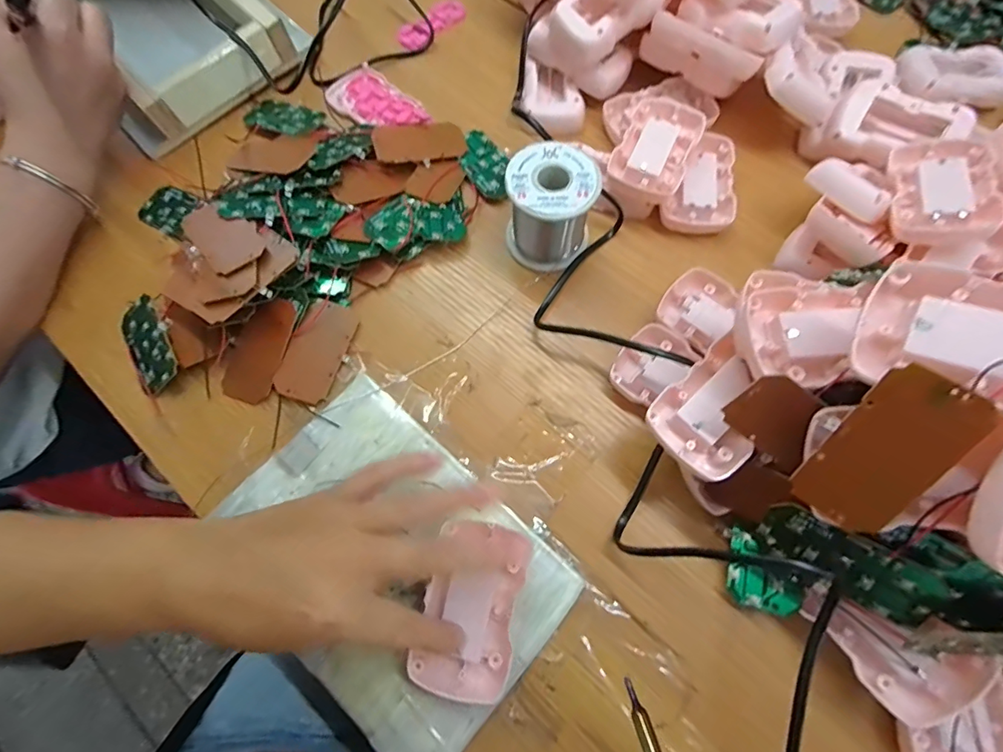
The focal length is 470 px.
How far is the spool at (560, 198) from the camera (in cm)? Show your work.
Endpoints: (553, 141), (553, 272)
Actual span ~ 9.4 cm
Span in pixels = 272 - 141 = 131 px
Distance = focal length * actual span / span in pixels = 470 * 9.4 / 131 = 33.7 cm
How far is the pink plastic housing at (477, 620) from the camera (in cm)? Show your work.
Endpoints: (498, 525), (447, 700)
Actual span ~ 10.2 cm
Span in pixels = sqrt((498 - 447)**2 + (700 - 525)**2) = 182 px
Distance = focal length * actual span / span in pixels = 470 * 10.2 / 182 = 26.3 cm
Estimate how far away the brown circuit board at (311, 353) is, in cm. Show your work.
Endpoints: (336, 303), (294, 400)
Actual span ~ 7.4 cm
Span in pixels = sqrt((336 - 294)**2 + (400 - 303)**2) = 106 px
Distance = focal length * actual span / span in pixels = 470 * 7.4 / 106 = 32.8 cm
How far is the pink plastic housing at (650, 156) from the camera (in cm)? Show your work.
Endpoints: (679, 102), (635, 191)
Actual span ~ 7.7 cm
Span in pixels = sqrt((679 - 635)**2 + (191 - 102)**2) = 99 px
Distance = focal length * actual span / span in pixels = 470 * 7.7 / 99 = 36.6 cm
